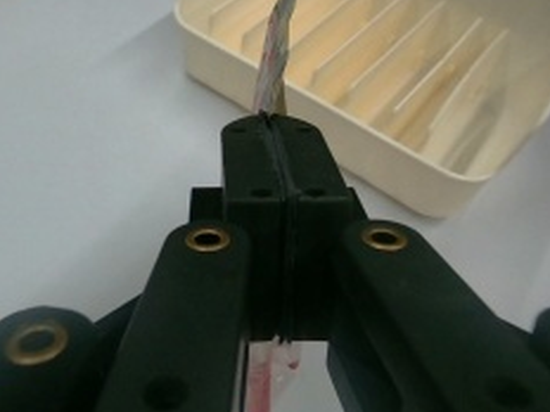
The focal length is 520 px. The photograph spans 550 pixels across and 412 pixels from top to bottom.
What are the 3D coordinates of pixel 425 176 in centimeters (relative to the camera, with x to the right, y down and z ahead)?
(8.1, -1.6, 28.6)

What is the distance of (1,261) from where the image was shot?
0.27 m

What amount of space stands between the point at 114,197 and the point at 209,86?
0.355 feet

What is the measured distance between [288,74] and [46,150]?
0.525 feet

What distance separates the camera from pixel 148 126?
336mm

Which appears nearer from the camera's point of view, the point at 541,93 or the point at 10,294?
the point at 10,294

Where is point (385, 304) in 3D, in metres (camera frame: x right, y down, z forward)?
(0.014, 0.012, 0.066)

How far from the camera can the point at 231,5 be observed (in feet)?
1.07

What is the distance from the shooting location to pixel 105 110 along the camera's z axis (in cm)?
33.9

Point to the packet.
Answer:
(278, 46)

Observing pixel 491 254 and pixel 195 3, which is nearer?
pixel 491 254

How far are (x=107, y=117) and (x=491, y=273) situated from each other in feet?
0.84

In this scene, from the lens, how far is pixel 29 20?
1.259ft

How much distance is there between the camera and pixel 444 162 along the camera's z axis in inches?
13.61

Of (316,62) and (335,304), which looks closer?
(335,304)

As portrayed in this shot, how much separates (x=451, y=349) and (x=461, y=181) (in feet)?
0.77

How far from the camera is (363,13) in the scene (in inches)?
14.62

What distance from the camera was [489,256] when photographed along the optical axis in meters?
0.31
